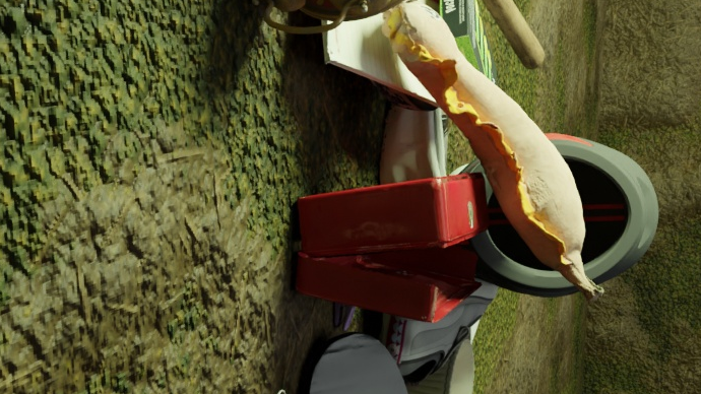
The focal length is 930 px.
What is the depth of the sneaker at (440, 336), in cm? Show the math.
Edges: (385, 334), (497, 291)
Physical span parallel to the image plane ≈ 12.8 cm
Span in pixels = √((497 − 385)² + (334 − 291)²) = 120 px
Depth = focal length × physical span / span in pixels = 930 × 12.8 / 120 = 99.2 cm
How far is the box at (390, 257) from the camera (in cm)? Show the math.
Edges: (298, 223), (487, 223)
Physical span parallel to the image plane ≈ 15.6 cm
Span in pixels = 487 − 298 = 189 px
Depth = focal length × physical span / span in pixels = 930 × 15.6 / 189 = 76.8 cm
